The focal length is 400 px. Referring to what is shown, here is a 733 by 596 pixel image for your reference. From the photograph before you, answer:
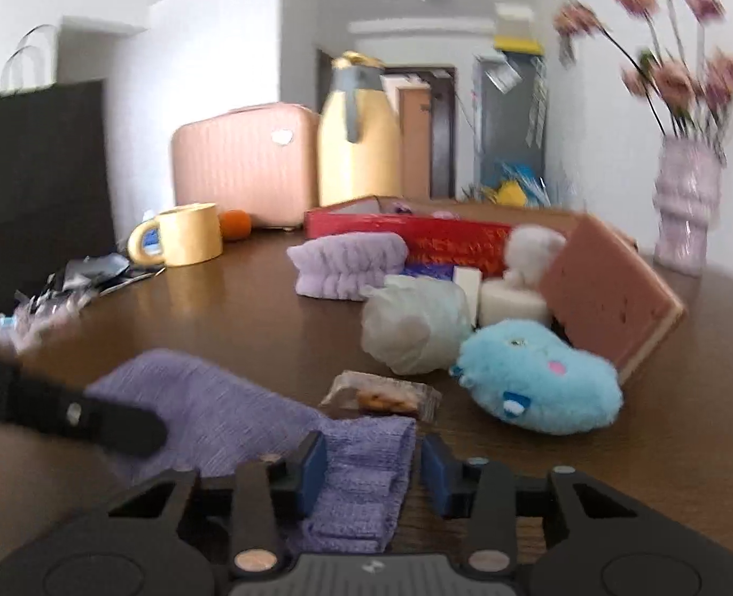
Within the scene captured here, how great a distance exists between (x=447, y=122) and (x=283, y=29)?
2440mm

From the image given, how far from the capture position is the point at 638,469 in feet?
0.459

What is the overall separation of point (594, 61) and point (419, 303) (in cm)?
200.6

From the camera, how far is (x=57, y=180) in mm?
439

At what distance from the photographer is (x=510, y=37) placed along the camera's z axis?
299.2 centimetres

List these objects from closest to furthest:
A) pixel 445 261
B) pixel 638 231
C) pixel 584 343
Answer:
1. pixel 584 343
2. pixel 445 261
3. pixel 638 231

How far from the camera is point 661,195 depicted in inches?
21.37

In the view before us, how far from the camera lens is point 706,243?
50.7 centimetres

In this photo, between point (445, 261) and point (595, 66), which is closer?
point (445, 261)

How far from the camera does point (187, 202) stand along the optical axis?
0.716 m

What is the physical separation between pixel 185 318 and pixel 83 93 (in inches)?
18.36

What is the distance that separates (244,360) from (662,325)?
0.255 metres

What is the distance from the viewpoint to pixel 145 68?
8.900 ft

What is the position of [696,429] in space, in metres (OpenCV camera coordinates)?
(0.189, 0.067, 0.159)

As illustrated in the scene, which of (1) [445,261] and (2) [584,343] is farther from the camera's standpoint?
(1) [445,261]

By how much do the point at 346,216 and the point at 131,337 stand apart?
22.6cm

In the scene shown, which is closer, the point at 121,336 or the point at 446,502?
the point at 446,502

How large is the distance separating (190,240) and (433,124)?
452.5 cm

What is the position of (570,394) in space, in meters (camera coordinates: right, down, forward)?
(0.090, 0.040, 0.155)

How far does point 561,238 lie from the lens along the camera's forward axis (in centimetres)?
27.1

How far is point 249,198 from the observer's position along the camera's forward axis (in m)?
0.697

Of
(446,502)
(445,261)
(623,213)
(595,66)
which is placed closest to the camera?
(446,502)

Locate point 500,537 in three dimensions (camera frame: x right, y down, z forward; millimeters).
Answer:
(23, 40, 56)
